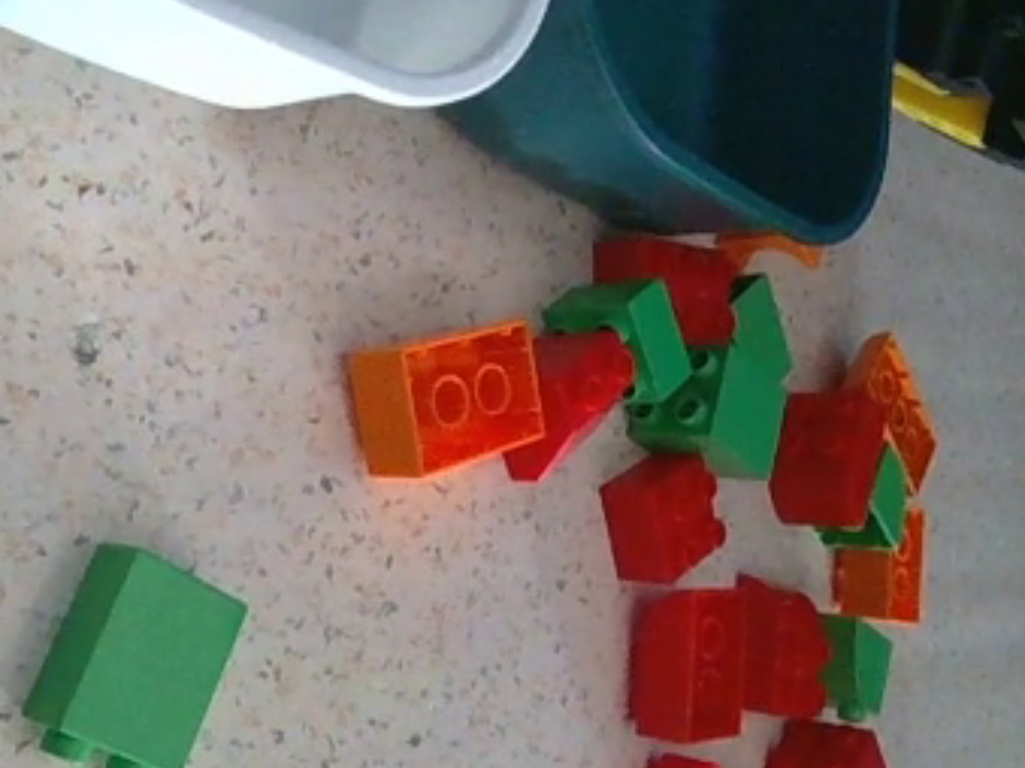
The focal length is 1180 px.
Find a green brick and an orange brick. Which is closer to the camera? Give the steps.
Green brick: pixel (125, 684), depth: about 23.3 cm
Orange brick: pixel (442, 403), depth: about 29.4 cm
Compare the depths: 23.3 < 29.4
Closer to the camera: green brick
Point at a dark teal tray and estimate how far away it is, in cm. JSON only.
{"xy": [696, 86], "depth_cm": 40.1}
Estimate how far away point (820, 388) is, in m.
0.473
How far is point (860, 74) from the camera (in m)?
0.369
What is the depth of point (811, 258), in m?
0.462
